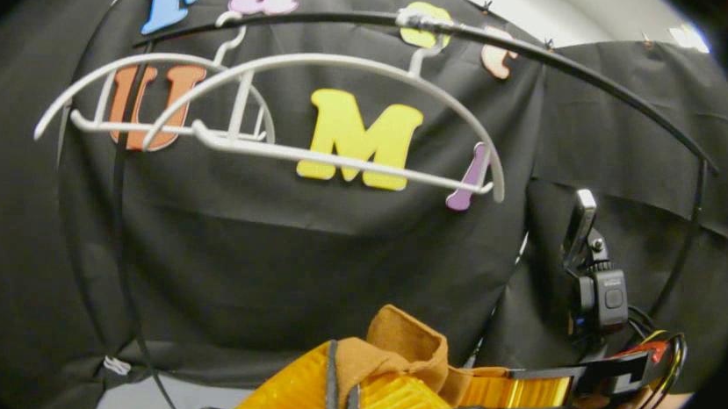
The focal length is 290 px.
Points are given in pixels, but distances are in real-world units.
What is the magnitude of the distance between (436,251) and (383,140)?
1.514ft

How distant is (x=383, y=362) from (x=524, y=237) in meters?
1.101

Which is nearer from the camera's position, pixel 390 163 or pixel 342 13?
pixel 342 13

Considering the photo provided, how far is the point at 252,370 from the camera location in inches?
33.34

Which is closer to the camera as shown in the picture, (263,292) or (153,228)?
(153,228)

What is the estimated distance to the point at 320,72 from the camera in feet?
2.254

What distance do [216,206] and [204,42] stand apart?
54.5 cm

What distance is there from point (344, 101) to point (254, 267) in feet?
1.943

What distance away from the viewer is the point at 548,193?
909 mm

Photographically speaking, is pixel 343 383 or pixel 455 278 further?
pixel 455 278

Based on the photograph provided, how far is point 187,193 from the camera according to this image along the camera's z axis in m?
0.641

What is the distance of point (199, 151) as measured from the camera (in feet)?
2.056

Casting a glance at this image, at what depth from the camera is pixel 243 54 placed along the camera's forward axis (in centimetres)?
61.5

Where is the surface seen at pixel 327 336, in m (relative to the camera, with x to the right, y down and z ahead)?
(-0.124, 0.536, 0.897)

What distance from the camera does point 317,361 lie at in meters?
0.104

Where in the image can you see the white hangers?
(277, 110)

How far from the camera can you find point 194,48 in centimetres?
56.4

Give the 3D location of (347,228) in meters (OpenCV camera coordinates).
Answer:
(-0.048, 0.080, 0.813)
